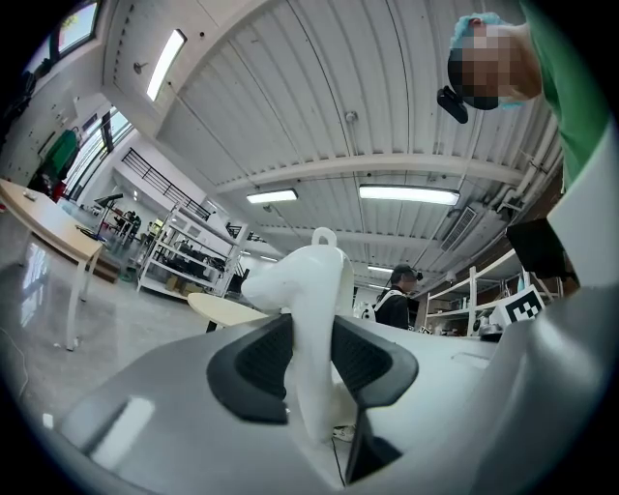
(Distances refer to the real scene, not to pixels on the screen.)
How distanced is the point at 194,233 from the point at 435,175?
10258 mm

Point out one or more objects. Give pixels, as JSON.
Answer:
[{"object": "soap dish", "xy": [311, 291]}]

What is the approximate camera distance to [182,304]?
97.66 inches

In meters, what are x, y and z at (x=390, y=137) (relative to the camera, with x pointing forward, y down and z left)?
(1.269, -1.179, -0.906)

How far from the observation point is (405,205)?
2075 millimetres

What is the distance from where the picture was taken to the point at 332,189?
7.812 ft

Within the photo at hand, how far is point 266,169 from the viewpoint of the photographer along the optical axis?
2.351 meters

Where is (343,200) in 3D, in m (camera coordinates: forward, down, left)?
(2.526, -0.787, -0.641)

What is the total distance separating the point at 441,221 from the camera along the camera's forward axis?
77.47 inches

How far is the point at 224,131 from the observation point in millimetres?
1742

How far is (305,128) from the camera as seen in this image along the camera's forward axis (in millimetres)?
1496

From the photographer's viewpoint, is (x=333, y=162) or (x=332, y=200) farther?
(x=332, y=200)

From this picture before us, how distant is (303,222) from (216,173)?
2.431 metres

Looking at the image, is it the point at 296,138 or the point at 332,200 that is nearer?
the point at 296,138

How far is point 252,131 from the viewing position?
5.535 feet

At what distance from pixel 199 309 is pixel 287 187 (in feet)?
7.930

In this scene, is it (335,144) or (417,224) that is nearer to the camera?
(335,144)

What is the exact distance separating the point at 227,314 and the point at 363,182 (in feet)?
7.687
